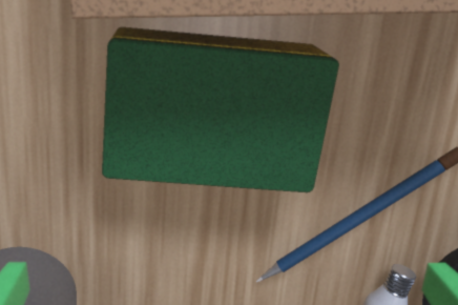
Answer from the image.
Query: how far left or right do the fingers have to go to be in line with the pen
Use cm.
Result: 9.6 centimeters to the right
Query: Going 30 centimeters along the direction the fingers point: short of the bulb still? Answer yes or no.
Result: No
Query: I need to center on the spot at pixel (327, 51). Shift left or right?
Result: Right
